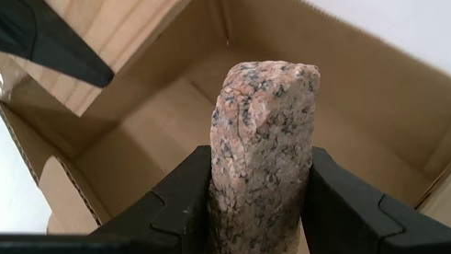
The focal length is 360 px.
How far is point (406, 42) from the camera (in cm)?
34.2
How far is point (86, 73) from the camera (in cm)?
14.1
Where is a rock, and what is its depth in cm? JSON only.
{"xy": [259, 151], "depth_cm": 7.9}
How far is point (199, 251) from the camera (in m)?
0.077
